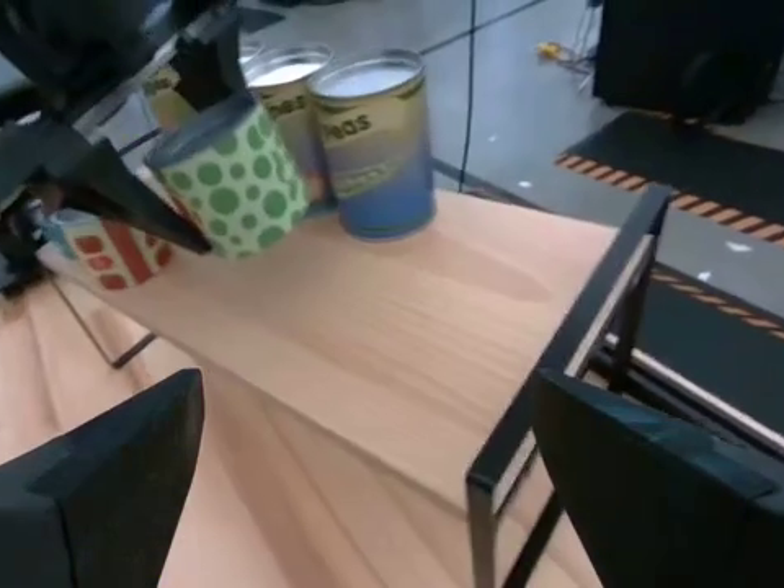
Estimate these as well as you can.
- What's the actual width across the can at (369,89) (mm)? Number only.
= 61
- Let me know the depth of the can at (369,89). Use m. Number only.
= 0.291
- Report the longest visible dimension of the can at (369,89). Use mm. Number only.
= 112
